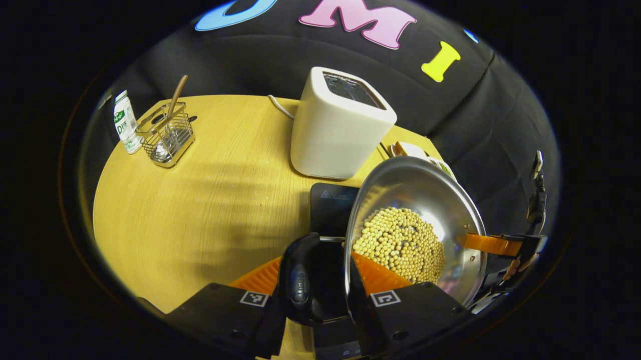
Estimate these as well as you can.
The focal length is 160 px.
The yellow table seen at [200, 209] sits 16.3 cm from the camera.
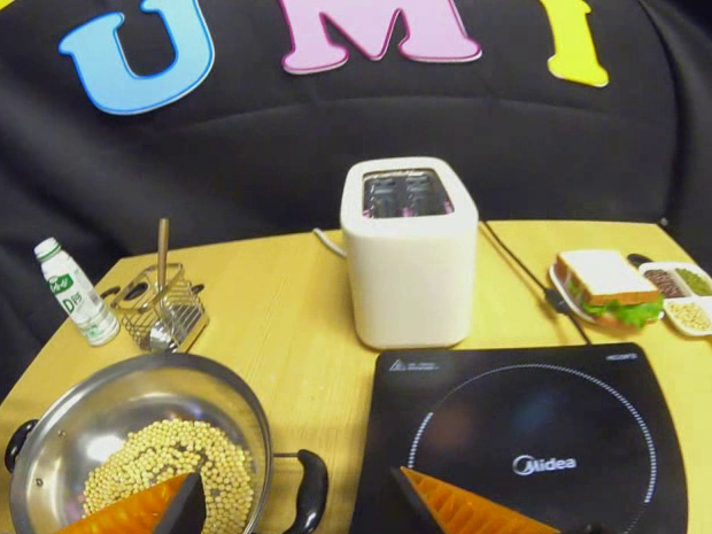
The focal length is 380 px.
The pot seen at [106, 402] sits 30.1 cm from the camera.
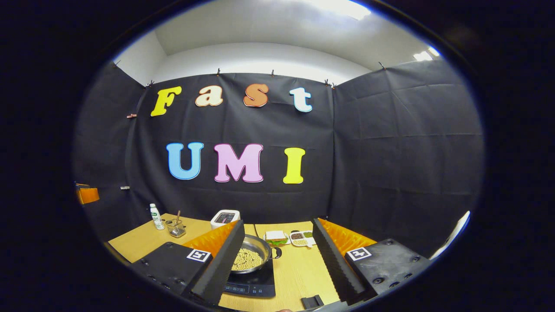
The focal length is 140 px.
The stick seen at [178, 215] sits 61.7 cm from the camera.
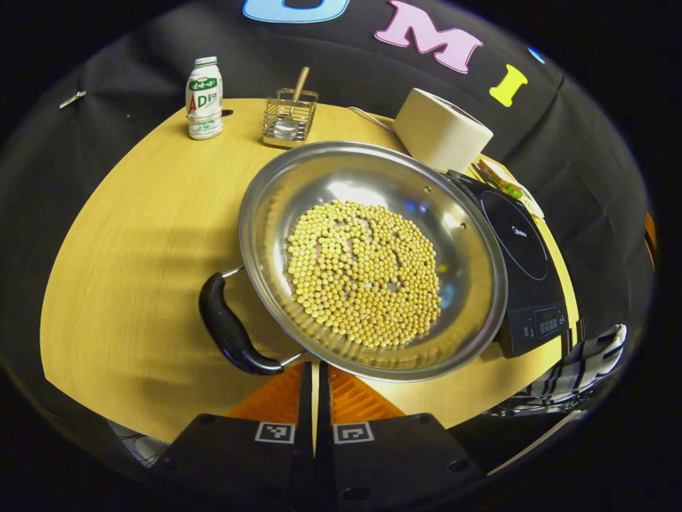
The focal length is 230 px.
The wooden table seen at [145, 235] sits 18.4 cm from the camera.
